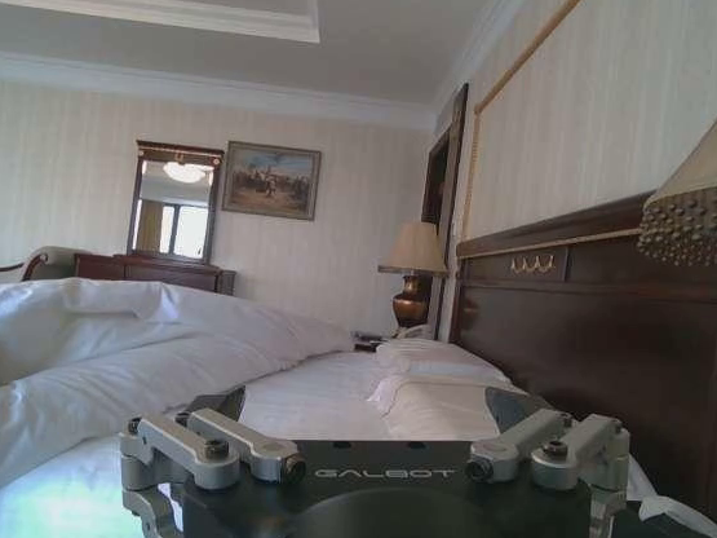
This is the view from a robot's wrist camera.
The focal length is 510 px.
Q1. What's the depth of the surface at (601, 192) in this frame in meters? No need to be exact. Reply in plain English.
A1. Maybe 1.4m.

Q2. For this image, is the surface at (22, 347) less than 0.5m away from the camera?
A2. nope

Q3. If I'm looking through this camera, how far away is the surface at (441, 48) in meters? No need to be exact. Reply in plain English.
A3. 3.4m.

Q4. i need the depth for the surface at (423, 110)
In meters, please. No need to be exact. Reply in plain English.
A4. About 4.5m from the camera.

